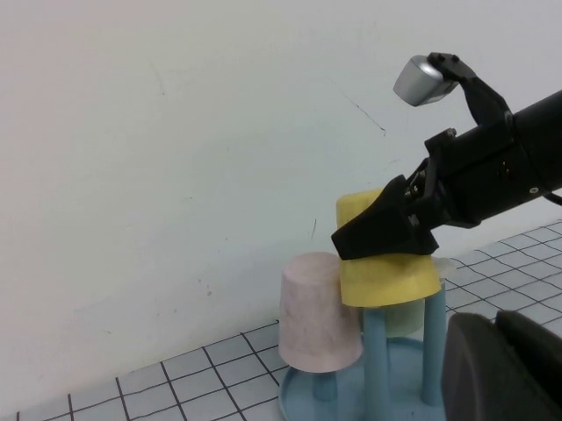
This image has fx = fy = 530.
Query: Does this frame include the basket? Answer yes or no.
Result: no
